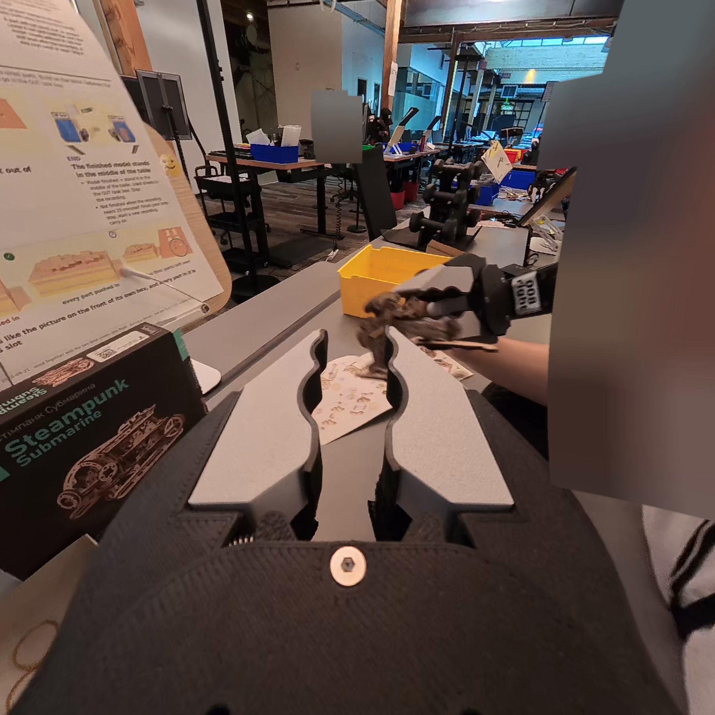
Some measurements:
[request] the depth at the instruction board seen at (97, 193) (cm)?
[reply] 31.2 cm
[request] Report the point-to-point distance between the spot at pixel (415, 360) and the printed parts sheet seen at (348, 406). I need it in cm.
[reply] 35.3 cm
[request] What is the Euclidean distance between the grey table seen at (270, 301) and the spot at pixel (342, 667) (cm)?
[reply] 72.7 cm
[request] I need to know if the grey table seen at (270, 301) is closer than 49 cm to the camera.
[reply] no
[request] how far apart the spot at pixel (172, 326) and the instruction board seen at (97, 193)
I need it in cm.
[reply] 15.0 cm
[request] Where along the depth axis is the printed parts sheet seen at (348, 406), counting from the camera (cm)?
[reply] 45.2 cm
